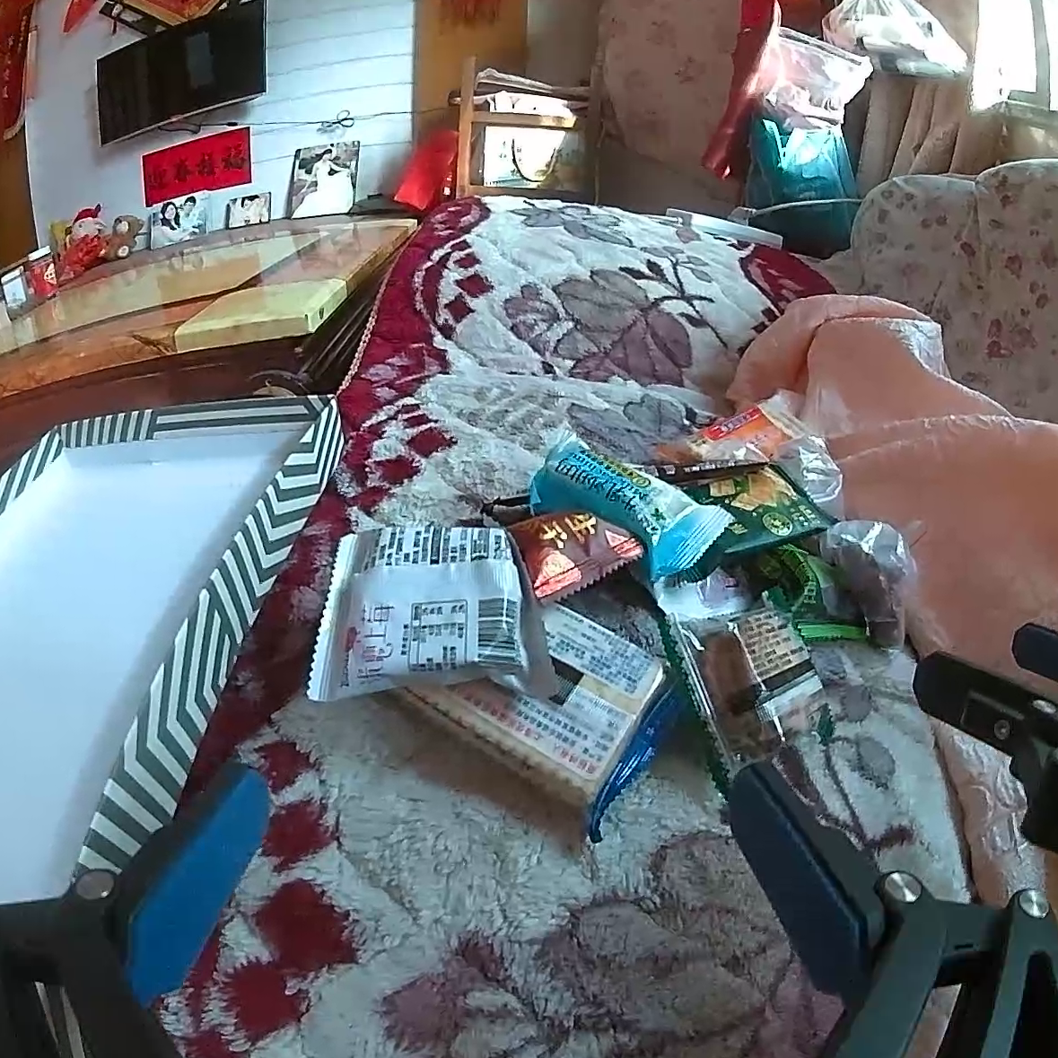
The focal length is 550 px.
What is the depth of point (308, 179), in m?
1.396
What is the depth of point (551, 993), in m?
0.127
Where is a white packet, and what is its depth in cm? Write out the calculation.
Position in the image: (426, 618)
Edge pixels: (324, 617), (523, 595)
Apparent span = √((523 - 324)² + (617 - 595)²) = 200 px
True span ≈ 6.4 cm
Distance from the camera = focal length × true span / apparent span = 550 × 6.4 / 200 = 17.6 cm
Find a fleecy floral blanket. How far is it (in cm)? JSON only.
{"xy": [507, 932], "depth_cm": 13.9}
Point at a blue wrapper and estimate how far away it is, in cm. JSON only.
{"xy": [628, 506], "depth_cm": 20.6}
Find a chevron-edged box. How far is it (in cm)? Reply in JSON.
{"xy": [220, 609], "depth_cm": 17.0}
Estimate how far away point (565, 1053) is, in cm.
11.4
